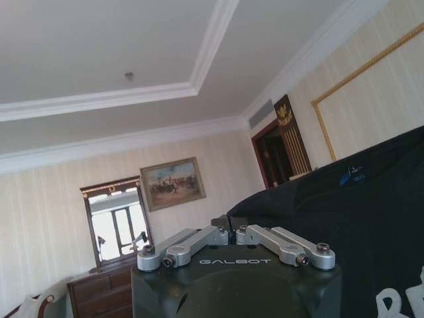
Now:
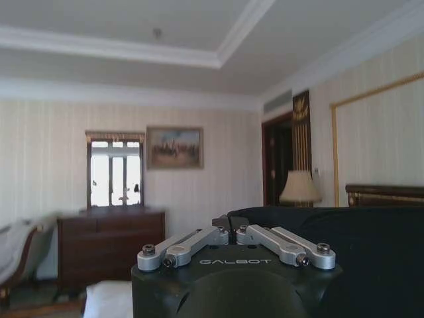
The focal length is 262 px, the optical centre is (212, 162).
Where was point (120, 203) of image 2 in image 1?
[131, 251]
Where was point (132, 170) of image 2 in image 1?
[136, 218]
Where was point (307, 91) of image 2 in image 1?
[285, 96]
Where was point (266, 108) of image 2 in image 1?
[252, 122]
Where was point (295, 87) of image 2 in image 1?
[274, 95]
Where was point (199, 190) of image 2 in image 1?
[206, 219]
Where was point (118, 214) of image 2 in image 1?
[130, 263]
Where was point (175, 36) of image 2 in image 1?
[146, 75]
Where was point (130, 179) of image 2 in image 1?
[137, 228]
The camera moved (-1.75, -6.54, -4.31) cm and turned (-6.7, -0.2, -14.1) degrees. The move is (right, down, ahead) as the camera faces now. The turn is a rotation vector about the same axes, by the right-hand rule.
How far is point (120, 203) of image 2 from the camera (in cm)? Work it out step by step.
In image 1: (131, 251)
Lens distortion: small
Without the rotation = (131, 251) rotated by (6.7, 0.2, 14.1) degrees = (119, 197)
Shift in y = 197 - 203 = -6 px, too small to triangulate
Estimated depth ≈ 332.7 cm
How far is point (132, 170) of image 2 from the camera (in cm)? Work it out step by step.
In image 1: (136, 218)
Lens distortion: small
Without the rotation = (136, 218) rotated by (6.7, 0.2, 14.1) degrees = (131, 167)
Shift in y = 167 - 170 = -3 px, too small to triangulate
Estimated depth ≈ 338.4 cm
